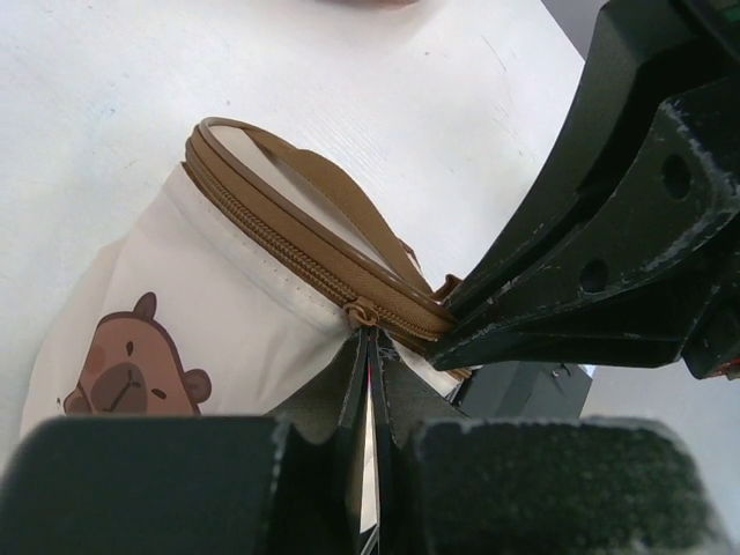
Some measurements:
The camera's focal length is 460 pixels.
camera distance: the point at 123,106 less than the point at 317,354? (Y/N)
N
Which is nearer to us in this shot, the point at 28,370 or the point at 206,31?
point at 28,370
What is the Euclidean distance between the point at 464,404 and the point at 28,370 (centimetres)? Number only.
30.3
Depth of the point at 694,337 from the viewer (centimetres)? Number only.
12.9
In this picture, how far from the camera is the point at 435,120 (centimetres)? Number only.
42.9
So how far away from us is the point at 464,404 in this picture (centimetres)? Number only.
38.2
